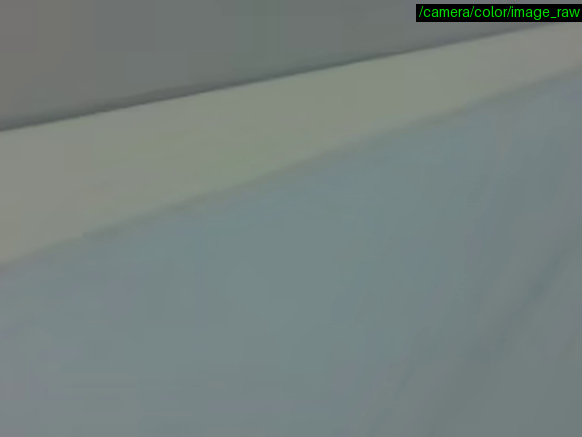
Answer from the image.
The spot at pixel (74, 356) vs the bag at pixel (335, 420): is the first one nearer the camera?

No.

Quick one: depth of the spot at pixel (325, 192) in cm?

35.4 centimetres.

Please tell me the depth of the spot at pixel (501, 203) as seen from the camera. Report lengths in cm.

31.3 centimetres.

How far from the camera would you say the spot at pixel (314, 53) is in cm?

39.8 centimetres.

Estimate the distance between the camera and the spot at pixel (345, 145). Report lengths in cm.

36.4 centimetres.

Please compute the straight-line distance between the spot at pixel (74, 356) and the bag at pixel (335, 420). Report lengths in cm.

10.5 centimetres.

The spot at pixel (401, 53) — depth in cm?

38.4 centimetres.

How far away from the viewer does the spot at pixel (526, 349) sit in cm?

27.8 centimetres.

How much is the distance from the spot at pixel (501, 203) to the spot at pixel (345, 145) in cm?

6.7 centimetres.

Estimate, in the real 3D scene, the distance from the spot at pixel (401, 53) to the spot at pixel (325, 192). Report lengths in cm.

6.1 centimetres.

